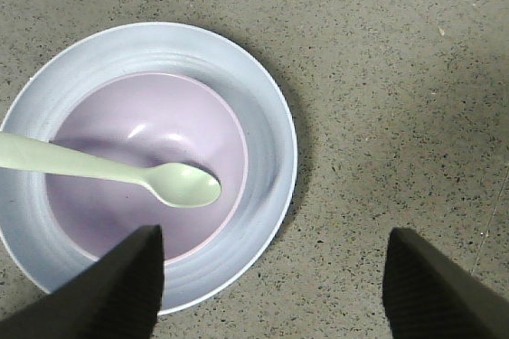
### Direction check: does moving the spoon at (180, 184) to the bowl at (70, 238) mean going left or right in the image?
left

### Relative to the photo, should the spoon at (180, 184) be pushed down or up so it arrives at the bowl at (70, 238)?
down

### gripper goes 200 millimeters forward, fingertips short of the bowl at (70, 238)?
no

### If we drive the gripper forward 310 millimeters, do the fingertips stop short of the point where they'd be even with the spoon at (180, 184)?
no

